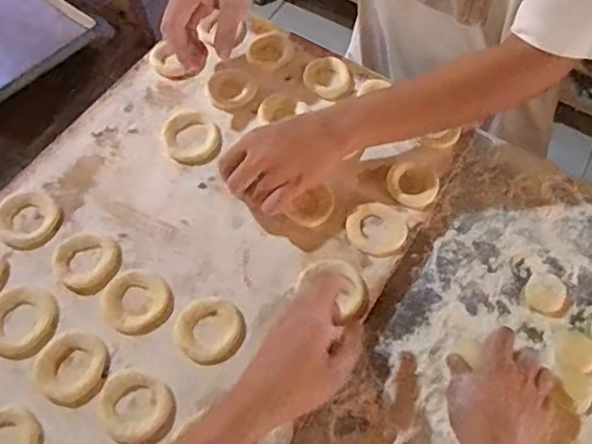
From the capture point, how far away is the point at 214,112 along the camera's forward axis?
72.8 cm

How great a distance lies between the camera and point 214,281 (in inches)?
25.18

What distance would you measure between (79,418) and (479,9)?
2.022 ft

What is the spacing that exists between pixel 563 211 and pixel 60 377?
22.58 inches

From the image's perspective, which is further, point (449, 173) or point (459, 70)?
point (449, 173)

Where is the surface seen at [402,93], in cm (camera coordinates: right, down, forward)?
(11.6, -13.9, 61.1)

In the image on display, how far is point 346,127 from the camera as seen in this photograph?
24.19 inches

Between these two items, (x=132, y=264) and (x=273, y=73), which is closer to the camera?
(x=132, y=264)

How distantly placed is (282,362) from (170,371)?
0.16 meters

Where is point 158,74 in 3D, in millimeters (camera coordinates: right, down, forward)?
(-174, -192, 762)

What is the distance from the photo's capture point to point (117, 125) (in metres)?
0.73

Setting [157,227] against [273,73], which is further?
[273,73]

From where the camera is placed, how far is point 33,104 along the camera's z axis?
170.8 centimetres

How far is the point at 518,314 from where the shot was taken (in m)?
0.63

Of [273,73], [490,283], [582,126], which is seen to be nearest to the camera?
[490,283]

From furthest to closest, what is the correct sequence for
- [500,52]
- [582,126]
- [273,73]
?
[582,126] → [273,73] → [500,52]

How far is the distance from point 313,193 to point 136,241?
20.0cm

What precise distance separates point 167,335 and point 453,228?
33.6cm

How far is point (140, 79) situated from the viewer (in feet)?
2.49

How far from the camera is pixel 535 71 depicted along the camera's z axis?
0.58 m

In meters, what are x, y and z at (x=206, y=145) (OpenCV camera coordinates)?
(-0.105, -0.093, 0.707)

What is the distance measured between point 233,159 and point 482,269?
30.5 centimetres

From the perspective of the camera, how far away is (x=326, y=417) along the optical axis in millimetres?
597
